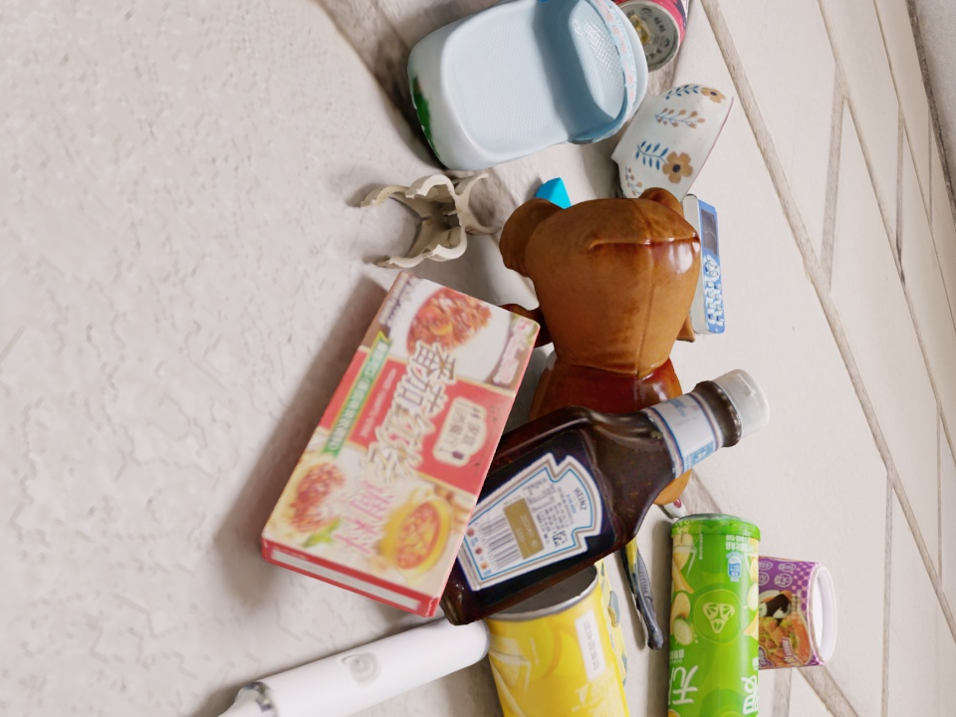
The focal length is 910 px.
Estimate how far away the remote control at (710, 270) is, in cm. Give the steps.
Edge pixels: (692, 193), (703, 335)
Physical span across the line of sight ≈ 12.9 cm
Apparent span = √((703 − 692)² + (335 − 193)²) = 142 px
Distance from the camera = focal length × physical span ÷ apparent span = 910 × 12.9 ÷ 142 = 82.7 cm
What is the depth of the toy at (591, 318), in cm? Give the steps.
Edge pixels: (599, 199), (599, 412)
Physical span across the line of sight ≈ 12.5 cm
Apparent span = 412 − 199 = 213 px
Distance from the camera = focal length × physical span ÷ apparent span = 910 × 12.5 ÷ 213 = 53.4 cm
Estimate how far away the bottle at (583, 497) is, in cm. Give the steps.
Edge pixels: (452, 568), (767, 410)
Physical span across the line of sight ≈ 18.0 cm
Apparent span = √((767 − 452)² + (568 − 410)²) = 352 px
Distance from the camera = focal length × physical span ÷ apparent span = 910 × 18.0 ÷ 352 = 46.5 cm
